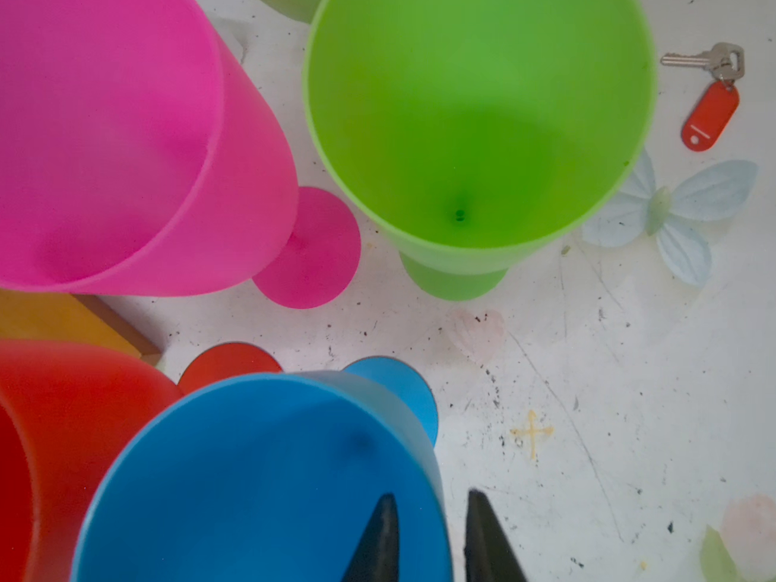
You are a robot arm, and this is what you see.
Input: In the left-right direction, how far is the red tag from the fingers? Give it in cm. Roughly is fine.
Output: right by 18 cm
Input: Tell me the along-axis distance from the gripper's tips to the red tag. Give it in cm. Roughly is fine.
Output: 22 cm
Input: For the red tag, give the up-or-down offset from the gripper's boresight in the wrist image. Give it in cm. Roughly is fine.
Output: up by 7 cm
